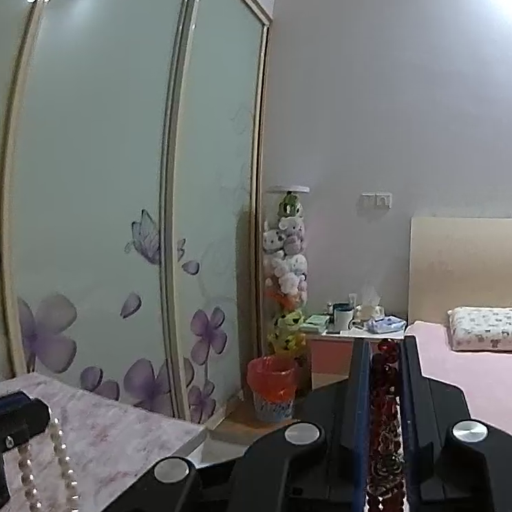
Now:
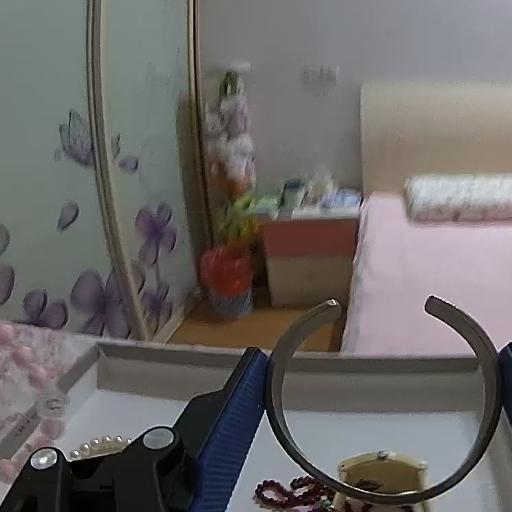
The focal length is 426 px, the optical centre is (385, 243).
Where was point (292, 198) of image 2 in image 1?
[341, 318]
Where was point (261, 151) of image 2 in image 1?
[313, 272]
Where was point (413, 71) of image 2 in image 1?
[461, 204]
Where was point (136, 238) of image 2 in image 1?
[190, 336]
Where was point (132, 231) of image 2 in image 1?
[187, 329]
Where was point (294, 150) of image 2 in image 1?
[346, 272]
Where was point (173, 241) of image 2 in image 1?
[223, 345]
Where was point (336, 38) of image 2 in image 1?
[391, 168]
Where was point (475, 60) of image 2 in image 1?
out of view
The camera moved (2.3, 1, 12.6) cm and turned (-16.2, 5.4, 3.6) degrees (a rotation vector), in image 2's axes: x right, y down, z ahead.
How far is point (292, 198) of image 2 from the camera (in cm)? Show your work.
In image 1: (341, 318)
Lens distortion: small
Corrected for the turn = (341, 318) rotated by (16.2, -5.4, -3.6) degrees = (301, 201)
Parallax in x = 301 − 292 = 9 px, too small to triangulate
Estimated depth ≈ 201.2 cm
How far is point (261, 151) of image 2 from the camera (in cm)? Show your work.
In image 1: (313, 272)
Lens distortion: too large to triangulate
Estimated depth ≈ 214.9 cm
